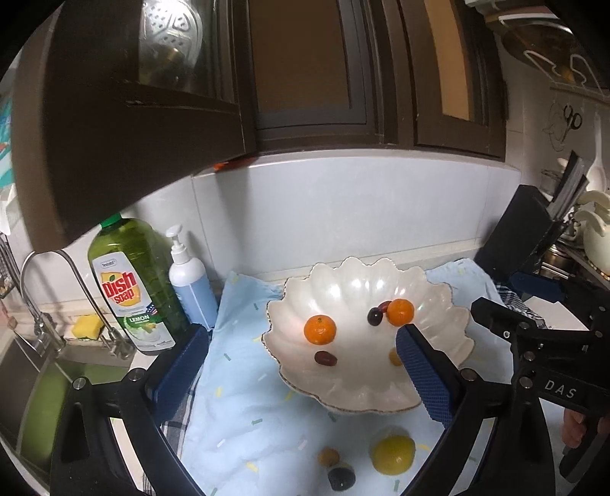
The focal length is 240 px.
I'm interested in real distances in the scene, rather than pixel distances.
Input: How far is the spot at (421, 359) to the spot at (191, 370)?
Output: As the crow flies, the spot at (421, 359) to the spot at (191, 370) is 0.096 meters.
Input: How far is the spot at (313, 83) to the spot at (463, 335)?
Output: As the crow flies, the spot at (313, 83) to the spot at (463, 335) is 0.526 meters.
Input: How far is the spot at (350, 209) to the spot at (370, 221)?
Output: As the crow flies, the spot at (350, 209) to the spot at (370, 221) is 0.046 meters.
